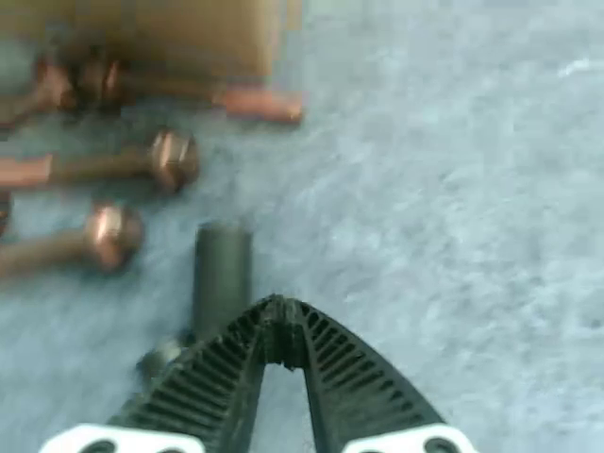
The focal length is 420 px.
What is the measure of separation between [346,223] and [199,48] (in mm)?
74

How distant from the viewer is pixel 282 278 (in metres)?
0.14

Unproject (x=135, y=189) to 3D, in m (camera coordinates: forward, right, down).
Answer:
(0.147, -0.061, -0.013)

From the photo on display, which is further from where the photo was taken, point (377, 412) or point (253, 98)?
point (253, 98)

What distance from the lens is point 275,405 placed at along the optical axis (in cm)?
13.4

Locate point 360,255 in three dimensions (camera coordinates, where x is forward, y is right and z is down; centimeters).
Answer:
(14.1, 1.6, 0.9)

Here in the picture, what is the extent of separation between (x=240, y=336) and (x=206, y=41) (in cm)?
8.9

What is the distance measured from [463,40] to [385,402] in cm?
12.8

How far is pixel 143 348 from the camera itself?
138mm

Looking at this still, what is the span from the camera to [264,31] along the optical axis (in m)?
0.13

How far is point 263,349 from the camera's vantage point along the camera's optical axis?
11.0 cm

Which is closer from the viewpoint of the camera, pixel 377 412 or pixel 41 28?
pixel 377 412

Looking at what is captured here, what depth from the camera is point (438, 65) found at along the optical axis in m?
0.15

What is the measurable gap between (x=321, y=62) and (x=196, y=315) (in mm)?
96

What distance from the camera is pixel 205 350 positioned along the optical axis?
0.323ft

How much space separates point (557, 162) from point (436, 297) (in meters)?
0.06

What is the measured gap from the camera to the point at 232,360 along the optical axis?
98 mm

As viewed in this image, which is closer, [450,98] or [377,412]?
[377,412]

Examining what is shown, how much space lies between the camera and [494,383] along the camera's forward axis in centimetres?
13.3

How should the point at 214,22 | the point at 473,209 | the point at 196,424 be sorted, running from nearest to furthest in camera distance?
the point at 196,424 → the point at 214,22 → the point at 473,209

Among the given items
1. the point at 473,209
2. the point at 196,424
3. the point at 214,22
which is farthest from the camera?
the point at 473,209

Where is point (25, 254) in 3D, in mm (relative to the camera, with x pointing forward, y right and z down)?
(133, -90, 9)

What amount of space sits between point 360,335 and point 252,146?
0.241 ft
